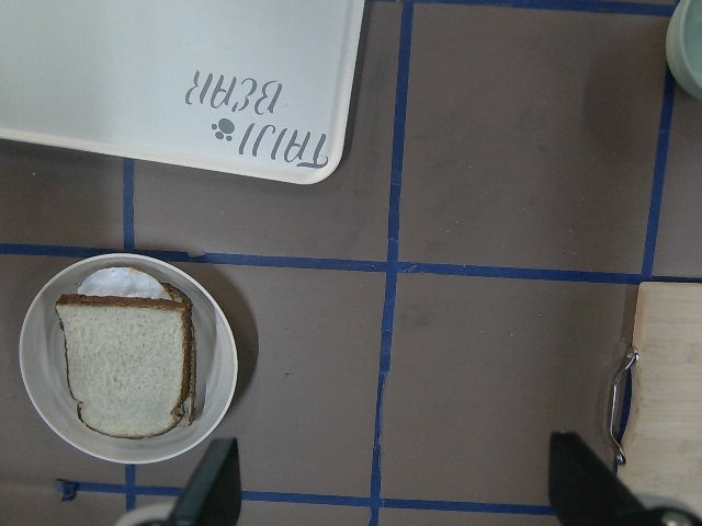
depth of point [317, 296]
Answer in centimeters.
Estimated at 48.0 centimeters.
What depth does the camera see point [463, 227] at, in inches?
Point [463, 227] sits about 18.4 inches away.
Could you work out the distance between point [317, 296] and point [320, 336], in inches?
Roughly 1.6 inches in a straight line.
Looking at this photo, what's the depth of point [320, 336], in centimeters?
Roughly 48.5 centimeters.
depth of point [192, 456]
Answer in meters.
About 0.507 meters.
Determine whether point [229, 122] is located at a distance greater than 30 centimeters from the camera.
Yep.
